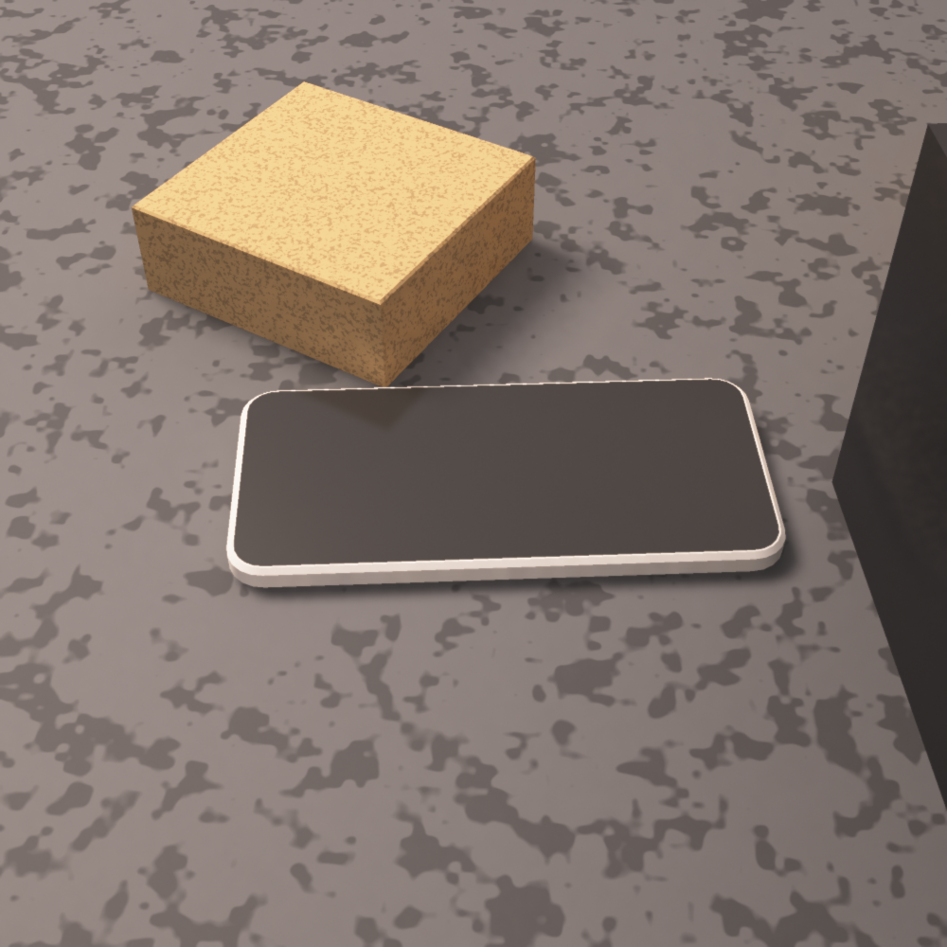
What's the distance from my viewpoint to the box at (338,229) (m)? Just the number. 0.436
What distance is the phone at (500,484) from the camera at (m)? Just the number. 0.393
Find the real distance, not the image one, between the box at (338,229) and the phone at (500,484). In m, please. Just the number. 0.105
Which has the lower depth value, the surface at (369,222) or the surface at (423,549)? surface at (423,549)
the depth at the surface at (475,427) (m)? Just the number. 0.410
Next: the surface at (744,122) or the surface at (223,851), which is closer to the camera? surface at (223,851)
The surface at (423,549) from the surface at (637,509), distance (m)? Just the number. 0.062
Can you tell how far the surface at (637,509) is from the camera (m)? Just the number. 0.386
